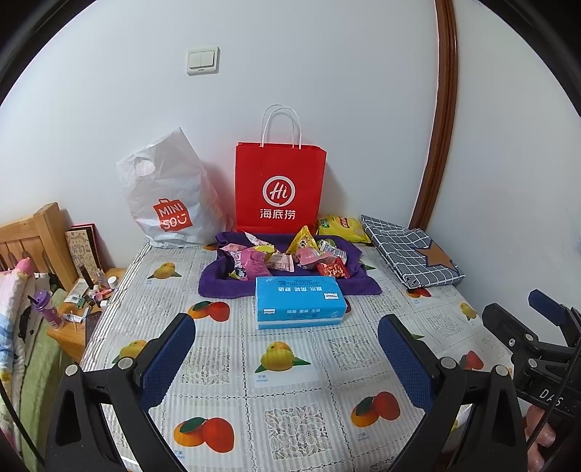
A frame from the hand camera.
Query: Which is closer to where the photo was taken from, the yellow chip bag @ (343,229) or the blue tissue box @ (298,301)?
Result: blue tissue box
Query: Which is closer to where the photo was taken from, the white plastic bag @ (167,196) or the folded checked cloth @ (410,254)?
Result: white plastic bag
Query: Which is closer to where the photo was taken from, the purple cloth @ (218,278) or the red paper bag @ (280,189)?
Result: purple cloth
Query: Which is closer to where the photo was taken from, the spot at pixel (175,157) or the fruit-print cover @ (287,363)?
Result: fruit-print cover @ (287,363)
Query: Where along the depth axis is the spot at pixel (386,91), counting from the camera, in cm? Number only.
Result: 51.5
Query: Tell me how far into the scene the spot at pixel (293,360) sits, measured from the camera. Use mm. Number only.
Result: 327
